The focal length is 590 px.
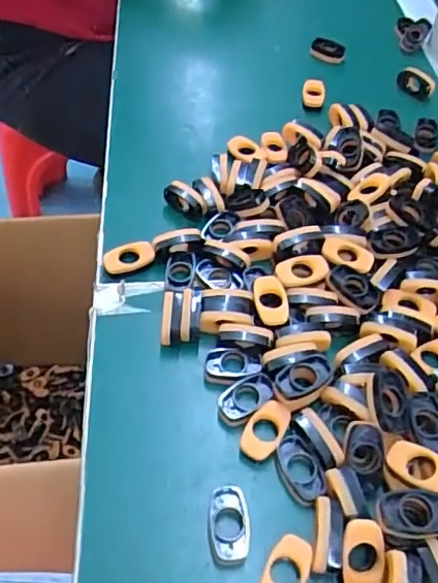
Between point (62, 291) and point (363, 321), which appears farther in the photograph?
point (62, 291)

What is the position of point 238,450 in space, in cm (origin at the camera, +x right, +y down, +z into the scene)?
(1.0, 8.4, 32.3)

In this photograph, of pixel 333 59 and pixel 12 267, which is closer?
pixel 333 59

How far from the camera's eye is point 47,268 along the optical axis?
34.80 inches

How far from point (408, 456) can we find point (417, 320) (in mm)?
86

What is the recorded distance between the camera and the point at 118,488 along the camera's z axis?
0.307 meters

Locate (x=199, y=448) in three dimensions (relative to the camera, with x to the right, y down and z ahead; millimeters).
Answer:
(-10, 83, 326)

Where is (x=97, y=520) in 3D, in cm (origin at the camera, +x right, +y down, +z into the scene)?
(-5.9, 11.0, 29.8)

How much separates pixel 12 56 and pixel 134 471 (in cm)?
67.8

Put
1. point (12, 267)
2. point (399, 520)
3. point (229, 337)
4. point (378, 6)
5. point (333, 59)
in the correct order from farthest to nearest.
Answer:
1. point (12, 267)
2. point (378, 6)
3. point (333, 59)
4. point (229, 337)
5. point (399, 520)

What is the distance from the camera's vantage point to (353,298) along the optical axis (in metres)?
0.361

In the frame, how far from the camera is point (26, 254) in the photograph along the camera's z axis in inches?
33.56

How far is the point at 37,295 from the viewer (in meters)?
0.930

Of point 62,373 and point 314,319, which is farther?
point 62,373

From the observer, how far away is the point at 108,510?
30.1 cm

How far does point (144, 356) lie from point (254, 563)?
125 mm

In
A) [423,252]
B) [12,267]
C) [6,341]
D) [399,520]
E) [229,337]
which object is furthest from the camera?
[6,341]

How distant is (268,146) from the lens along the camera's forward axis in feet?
1.490

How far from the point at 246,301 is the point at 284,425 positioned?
77 millimetres

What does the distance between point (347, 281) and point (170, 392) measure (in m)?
0.126

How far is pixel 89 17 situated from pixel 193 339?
584mm

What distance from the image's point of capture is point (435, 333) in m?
0.354

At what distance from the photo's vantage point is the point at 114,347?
0.356 metres
